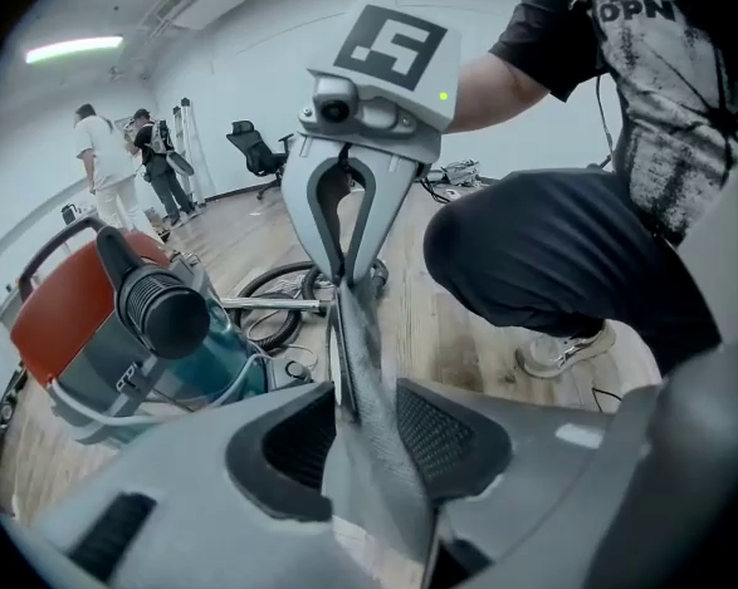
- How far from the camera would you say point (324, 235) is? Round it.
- 0.14 metres
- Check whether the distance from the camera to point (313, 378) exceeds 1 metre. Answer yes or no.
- no
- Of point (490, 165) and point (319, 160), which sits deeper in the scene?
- point (490, 165)
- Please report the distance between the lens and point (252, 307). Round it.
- 0.54 metres
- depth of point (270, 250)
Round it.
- 0.93 metres
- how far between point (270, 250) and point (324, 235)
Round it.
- 0.95 metres
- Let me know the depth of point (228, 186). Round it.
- 2.55 metres
